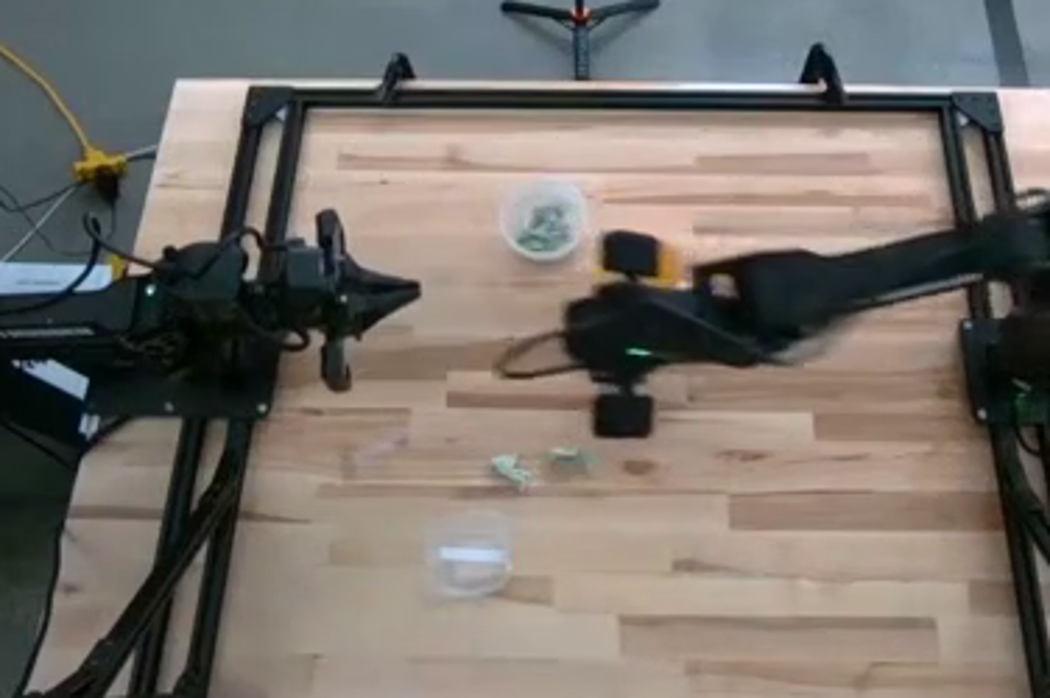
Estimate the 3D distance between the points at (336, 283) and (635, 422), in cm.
33.6
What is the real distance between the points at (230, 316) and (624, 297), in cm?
39.1
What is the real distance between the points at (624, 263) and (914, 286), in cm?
25.9
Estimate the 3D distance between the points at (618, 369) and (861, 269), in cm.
24.4
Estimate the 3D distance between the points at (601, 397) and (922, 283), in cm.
29.2
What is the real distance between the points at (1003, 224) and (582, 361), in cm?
34.5
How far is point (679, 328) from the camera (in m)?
0.685
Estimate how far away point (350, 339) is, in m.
0.883
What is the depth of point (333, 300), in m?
0.891
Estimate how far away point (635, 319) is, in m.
0.668
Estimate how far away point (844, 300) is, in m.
0.666
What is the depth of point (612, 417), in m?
0.781
